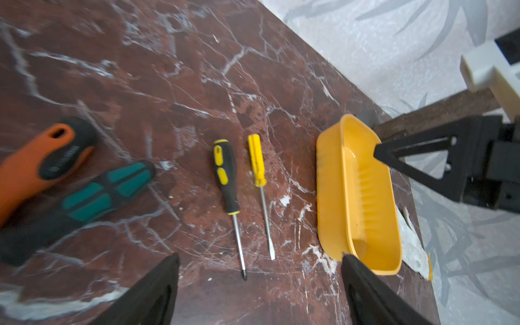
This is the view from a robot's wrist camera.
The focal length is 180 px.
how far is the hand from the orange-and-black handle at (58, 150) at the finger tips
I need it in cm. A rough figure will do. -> 16 centimetres.
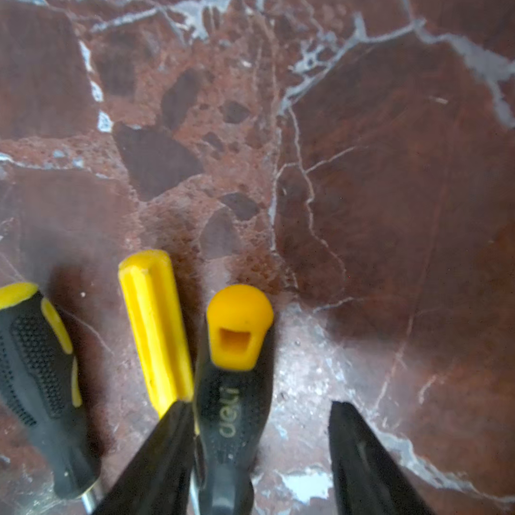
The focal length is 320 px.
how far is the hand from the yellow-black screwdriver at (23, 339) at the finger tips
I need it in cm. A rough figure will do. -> 8 centimetres.
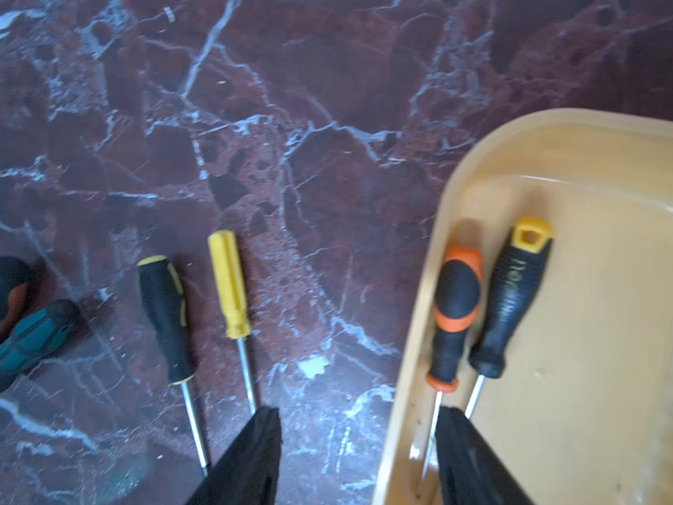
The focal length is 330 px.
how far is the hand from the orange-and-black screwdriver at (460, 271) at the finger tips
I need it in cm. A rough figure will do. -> 11 centimetres.
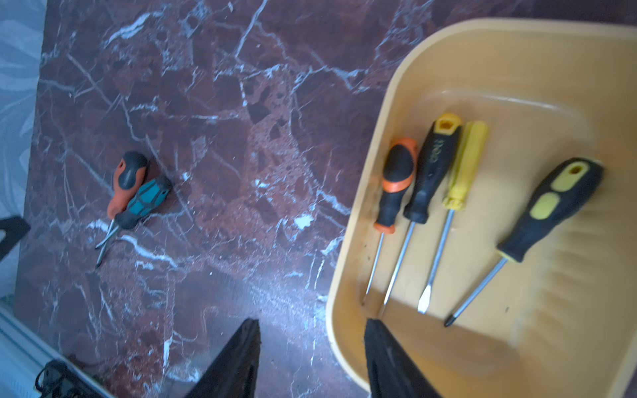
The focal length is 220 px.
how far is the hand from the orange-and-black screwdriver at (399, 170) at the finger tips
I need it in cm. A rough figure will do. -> 14 centimetres.
